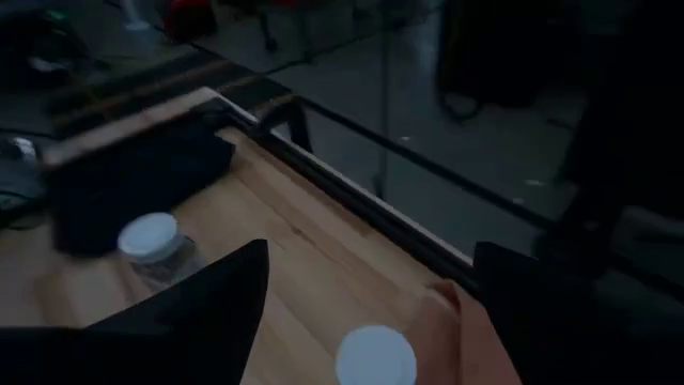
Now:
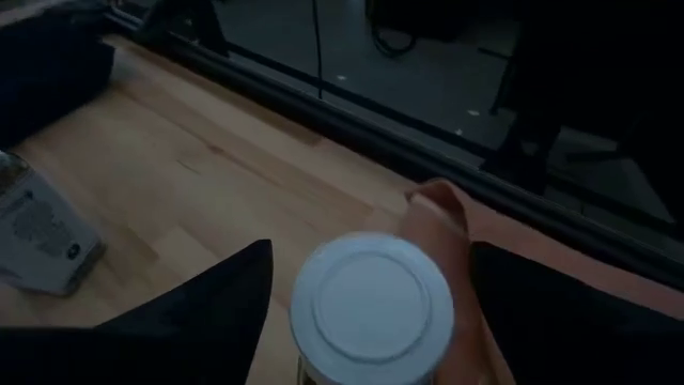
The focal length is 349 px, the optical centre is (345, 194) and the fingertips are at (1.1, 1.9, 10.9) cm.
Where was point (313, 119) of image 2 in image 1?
[367, 215]
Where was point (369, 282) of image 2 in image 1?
[376, 352]
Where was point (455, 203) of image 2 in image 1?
[456, 300]
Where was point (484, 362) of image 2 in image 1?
out of view
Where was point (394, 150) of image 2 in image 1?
[424, 248]
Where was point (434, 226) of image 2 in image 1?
[437, 314]
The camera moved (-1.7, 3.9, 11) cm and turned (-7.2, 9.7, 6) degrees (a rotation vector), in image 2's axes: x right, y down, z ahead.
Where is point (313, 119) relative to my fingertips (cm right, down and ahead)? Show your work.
In image 1: (367, 215)
Lens distortion: small
With the camera's turn undone = (367, 215) rotated by (7.2, -9.7, -6) degrees = (308, 172)
Parallax in y = 172 - 119 = 53 px
Pixels from centre = 172 - 194 = -22 px
Depth = (focal length × move down - pixels from centre × move ahead) / parallax = (349 × 3.9 - (-22) × 11) / 53 = (1361.1 - (-242)) / 53 = 1603.1 / 53 = 30.2 cm
Right of the camera = (x - centre x) × depth / focal length = (313 - 345) × 30.2 / 349 = -2.8 cm
Down from the camera = (y - centre y) × depth / focal length = (119 - 194) × 30.2 / 349 = -6.5 cm
From the fingertips = (right, down, depth) - fingertips = (-2.8, -6.5, 30.2) - (1.1, 1.9, 10.9) = (-3.9, -8.4, 19.3) cm
If I closed now, would that point be between the fingertips? no
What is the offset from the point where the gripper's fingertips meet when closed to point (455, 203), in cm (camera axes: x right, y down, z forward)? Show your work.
In image 1: (456, 300)
Lens distortion: small
With the camera's turn undone = (456, 300) rotated by (7.2, -9.7, -6) degrees = (399, 242)
Parallax in x = 399 - 455 = -56 px
Pixels from centre = 399 - 345 = 54 px
Depth = (focal length × move right - pixels from centre × move ahead) / parallax = (349 × (-1.7) - 54 × 11) / (-56) = (-593.3 - 594) / (-56) = -1187.3 / (-56) = 21.2 cm
Right of the camera = (x - centre x) × depth / focal length = (455 - 345) × 21.2 / 349 = 6.7 cm
Down from the camera = (y - centre y) × depth / focal length = (203 - 194) × 21.2 / 349 = 0.5 cm
From the fingertips = (right, down, depth) - fingertips = (6.7, 0.5, 21.2) - (1.1, 1.9, 10.9) = (5.6, -1.4, 10.3) cm
If I closed now, would that point be between the fingertips? no
